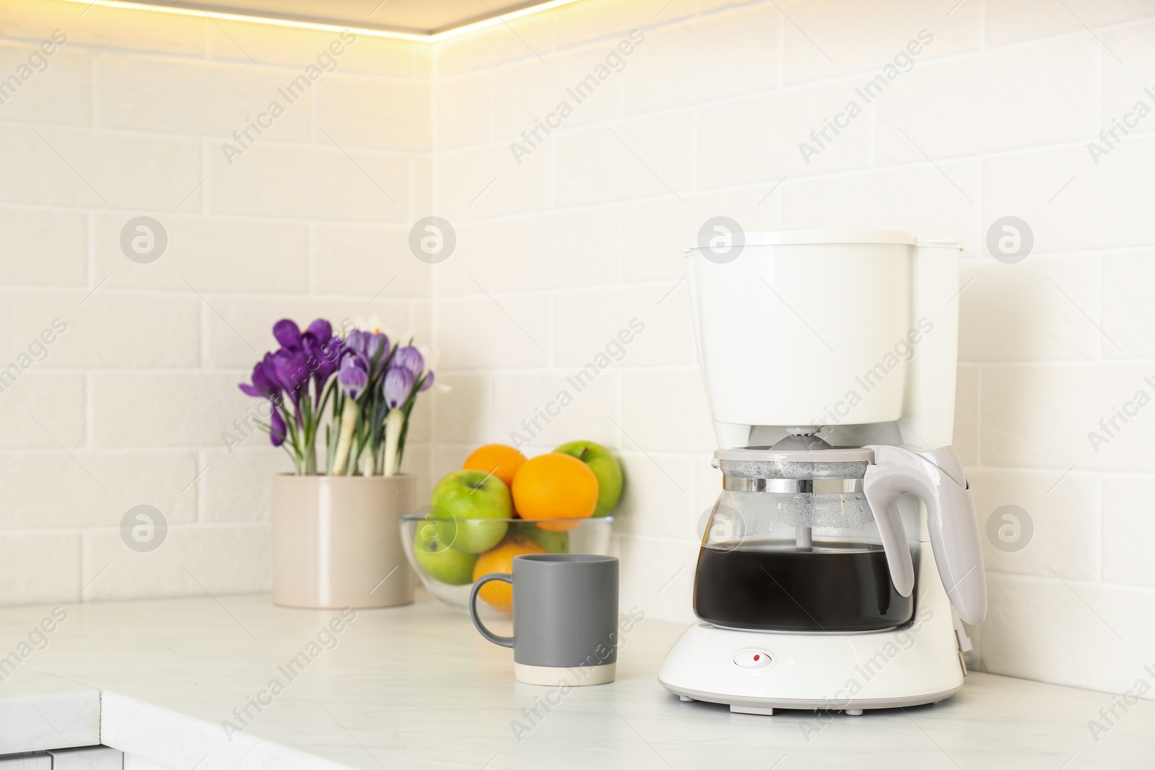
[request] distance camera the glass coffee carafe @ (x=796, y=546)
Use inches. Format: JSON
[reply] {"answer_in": 53}
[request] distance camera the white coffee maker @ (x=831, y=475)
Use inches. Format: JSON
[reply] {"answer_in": 52}
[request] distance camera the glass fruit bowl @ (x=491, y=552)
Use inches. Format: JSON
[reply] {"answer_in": 65}
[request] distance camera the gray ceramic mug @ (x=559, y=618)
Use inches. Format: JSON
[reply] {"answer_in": 54}
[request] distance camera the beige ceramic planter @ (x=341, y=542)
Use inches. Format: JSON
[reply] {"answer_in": 68}
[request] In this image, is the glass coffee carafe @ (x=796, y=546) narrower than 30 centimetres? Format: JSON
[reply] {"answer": true}
